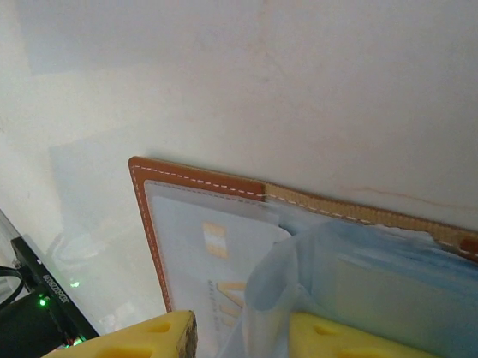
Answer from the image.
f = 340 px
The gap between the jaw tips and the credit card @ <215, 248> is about 2.7 centimetres.
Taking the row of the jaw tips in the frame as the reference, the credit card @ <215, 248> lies above it.
